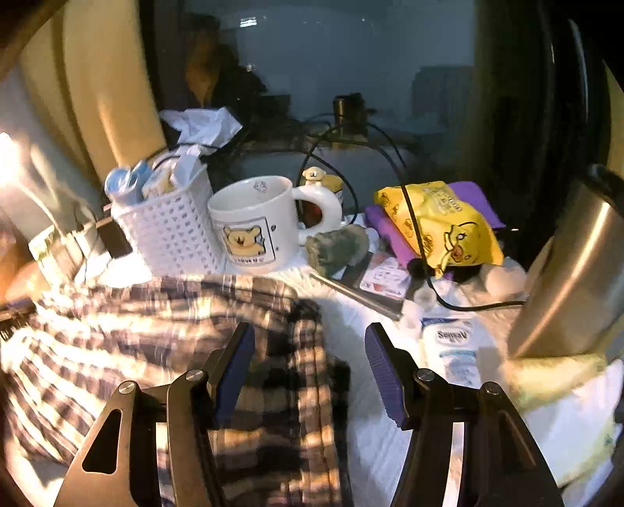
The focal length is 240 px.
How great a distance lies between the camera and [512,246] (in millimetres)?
203

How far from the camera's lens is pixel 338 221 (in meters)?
0.259

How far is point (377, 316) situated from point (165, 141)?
1.060 ft

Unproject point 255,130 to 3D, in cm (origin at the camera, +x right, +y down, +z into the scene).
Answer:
(-7.6, -19.1, 28.9)

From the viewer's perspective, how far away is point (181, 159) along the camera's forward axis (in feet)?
0.697

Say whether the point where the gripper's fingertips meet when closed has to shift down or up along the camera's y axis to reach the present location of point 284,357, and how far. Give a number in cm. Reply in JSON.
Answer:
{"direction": "down", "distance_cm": 2.2}

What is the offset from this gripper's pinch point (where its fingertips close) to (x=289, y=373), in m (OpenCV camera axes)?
(-0.014, 0.030, 0.009)

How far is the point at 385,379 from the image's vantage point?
3.23 inches

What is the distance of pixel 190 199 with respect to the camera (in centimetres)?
20.4

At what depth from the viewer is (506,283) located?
175 mm

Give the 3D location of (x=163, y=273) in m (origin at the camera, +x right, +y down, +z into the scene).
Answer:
(-0.168, 0.008, 0.239)

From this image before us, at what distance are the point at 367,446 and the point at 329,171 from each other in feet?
0.910

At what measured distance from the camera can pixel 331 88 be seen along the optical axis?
0.285 m

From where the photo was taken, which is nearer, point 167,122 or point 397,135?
point 167,122

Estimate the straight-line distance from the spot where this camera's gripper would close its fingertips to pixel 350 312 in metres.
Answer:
0.086

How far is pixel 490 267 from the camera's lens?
191 millimetres

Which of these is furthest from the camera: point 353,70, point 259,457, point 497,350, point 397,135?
point 397,135

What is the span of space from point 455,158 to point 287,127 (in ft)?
1.086

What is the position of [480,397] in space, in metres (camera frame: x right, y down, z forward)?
(0.057, 0.044, 0.056)

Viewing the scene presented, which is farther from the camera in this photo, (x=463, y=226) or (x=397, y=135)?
(x=397, y=135)

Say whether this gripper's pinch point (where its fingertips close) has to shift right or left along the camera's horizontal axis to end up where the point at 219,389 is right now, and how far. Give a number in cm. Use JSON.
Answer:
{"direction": "left", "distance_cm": 3.1}

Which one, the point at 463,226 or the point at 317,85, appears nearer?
the point at 463,226

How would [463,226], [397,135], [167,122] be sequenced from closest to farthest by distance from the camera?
[463,226]
[167,122]
[397,135]

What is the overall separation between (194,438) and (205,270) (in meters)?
0.224

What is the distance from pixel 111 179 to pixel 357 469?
1.034 ft

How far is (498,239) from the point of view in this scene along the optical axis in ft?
0.735

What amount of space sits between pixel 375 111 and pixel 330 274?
11.17 inches
